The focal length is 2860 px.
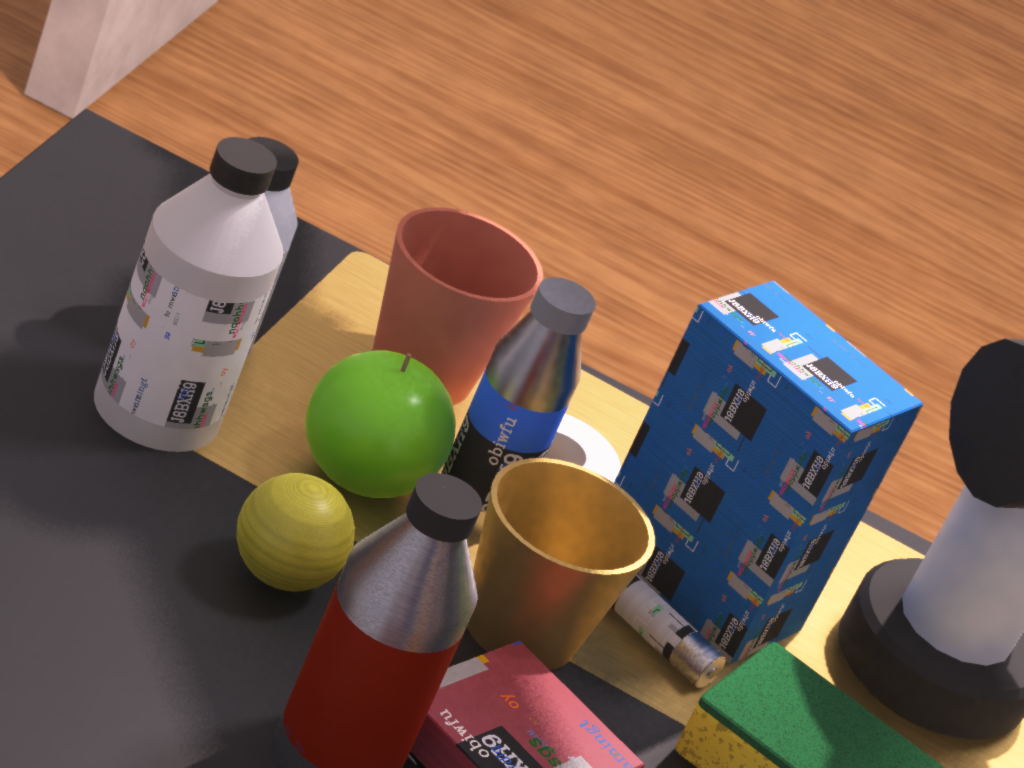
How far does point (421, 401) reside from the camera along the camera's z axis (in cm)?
143.0

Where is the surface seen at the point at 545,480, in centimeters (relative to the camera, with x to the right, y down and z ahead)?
(1.7, 4.8, 141.4)

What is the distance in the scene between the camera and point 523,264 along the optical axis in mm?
1553

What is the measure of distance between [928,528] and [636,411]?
1266 millimetres

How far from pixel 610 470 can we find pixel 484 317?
10.7cm

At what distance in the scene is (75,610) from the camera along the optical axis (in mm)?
1319

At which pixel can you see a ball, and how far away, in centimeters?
[295,532], 134.7 centimeters

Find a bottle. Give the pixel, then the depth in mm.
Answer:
(386, 636), 1224 mm

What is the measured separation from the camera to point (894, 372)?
3.048 metres

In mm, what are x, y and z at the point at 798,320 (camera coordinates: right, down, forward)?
(144, -32, 1441)

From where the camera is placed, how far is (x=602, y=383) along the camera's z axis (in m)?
1.627

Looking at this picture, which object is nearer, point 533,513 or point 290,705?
point 290,705

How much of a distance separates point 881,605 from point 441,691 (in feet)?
0.920

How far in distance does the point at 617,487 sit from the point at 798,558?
100 mm

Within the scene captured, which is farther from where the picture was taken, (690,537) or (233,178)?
(690,537)

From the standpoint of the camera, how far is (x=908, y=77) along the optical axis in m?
3.653

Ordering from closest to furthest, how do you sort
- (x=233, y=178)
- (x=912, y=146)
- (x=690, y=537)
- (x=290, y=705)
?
(x=290, y=705), (x=233, y=178), (x=690, y=537), (x=912, y=146)

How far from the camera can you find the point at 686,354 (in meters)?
1.432

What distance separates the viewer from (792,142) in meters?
3.394
